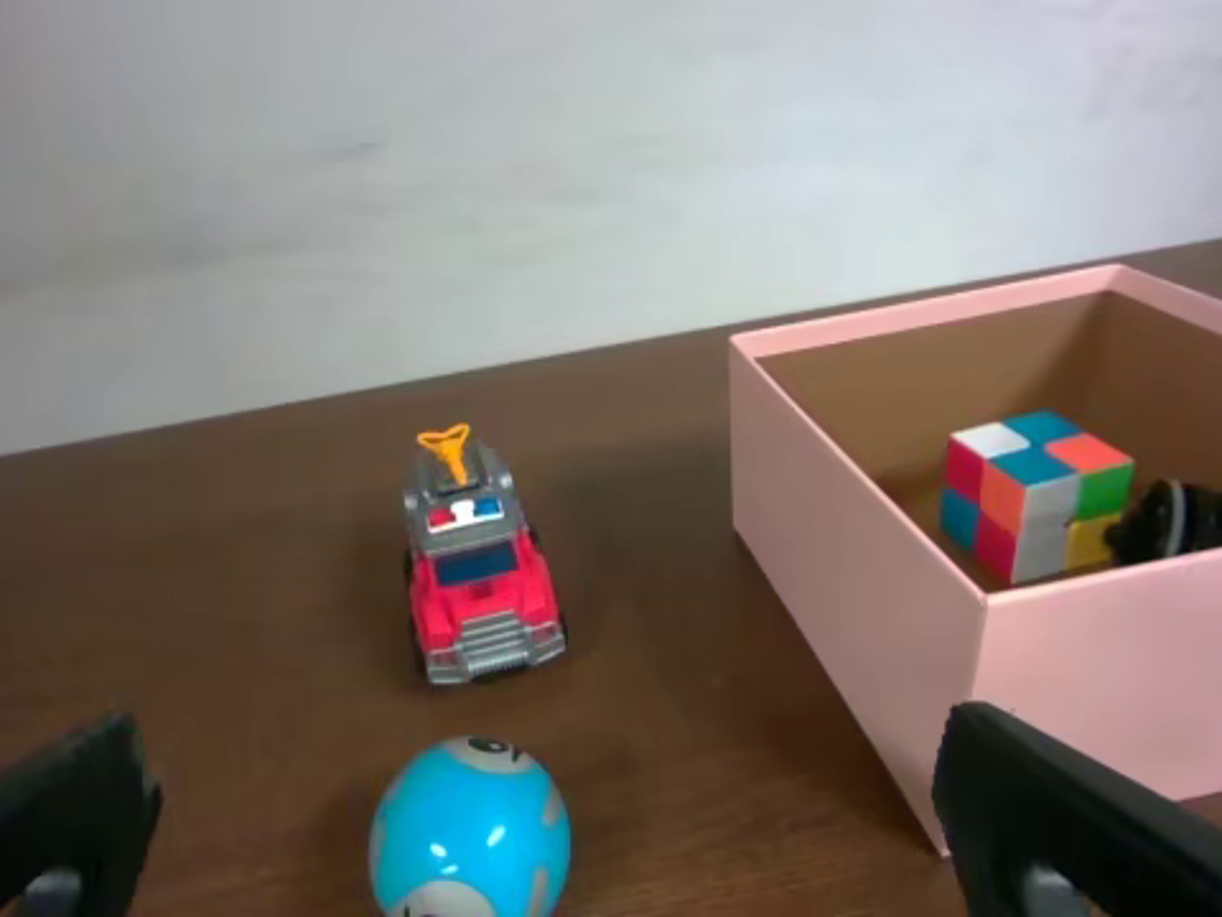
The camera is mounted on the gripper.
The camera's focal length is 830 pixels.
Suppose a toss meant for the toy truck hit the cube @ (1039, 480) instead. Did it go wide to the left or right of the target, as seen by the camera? right
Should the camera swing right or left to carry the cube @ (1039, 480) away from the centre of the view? left
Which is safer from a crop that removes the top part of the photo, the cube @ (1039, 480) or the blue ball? the blue ball
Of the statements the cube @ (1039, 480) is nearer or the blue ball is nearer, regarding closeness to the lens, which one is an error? the cube is nearer
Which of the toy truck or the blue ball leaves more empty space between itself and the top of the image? the blue ball
